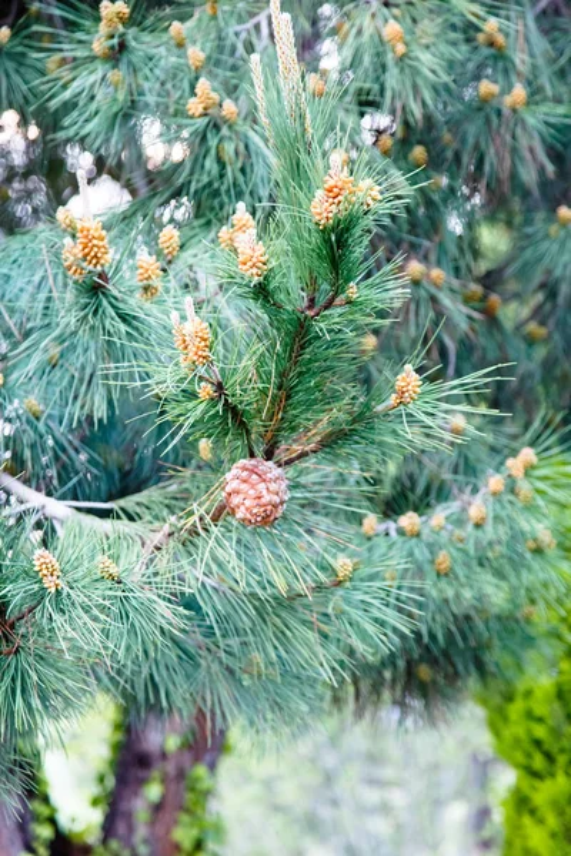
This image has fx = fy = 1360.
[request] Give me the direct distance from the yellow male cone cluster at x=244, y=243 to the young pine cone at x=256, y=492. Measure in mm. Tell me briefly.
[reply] Looks like 188 millimeters.
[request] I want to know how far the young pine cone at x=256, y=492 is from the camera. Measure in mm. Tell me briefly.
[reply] It's roughly 1016 millimeters from the lens.
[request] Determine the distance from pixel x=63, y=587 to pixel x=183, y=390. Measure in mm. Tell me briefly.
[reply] About 198 millimeters.
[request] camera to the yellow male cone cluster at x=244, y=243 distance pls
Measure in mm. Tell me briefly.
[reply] The yellow male cone cluster at x=244, y=243 sits about 957 millimeters away.
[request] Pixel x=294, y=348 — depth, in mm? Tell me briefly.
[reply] 1016 millimeters, roughly.
